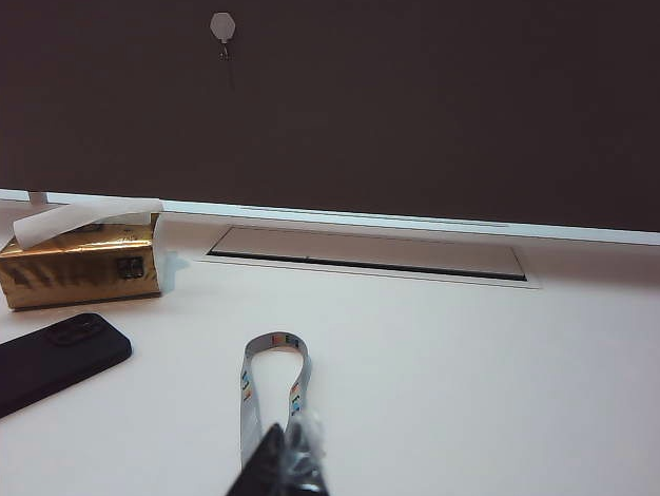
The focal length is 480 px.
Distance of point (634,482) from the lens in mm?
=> 293 mm.
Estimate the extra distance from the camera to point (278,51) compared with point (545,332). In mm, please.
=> 143 mm.
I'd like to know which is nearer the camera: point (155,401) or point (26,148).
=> Point (155,401).
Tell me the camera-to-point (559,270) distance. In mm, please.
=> 562 mm.
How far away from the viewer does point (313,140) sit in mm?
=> 627 mm.
